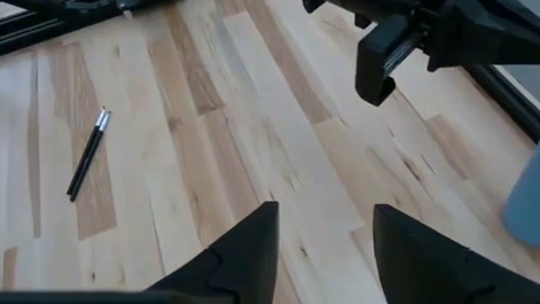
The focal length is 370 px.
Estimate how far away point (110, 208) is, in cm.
45.0
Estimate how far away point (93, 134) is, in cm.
51.0
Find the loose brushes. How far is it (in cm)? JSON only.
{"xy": [87, 153], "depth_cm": 49.5}
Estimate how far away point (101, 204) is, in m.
0.454
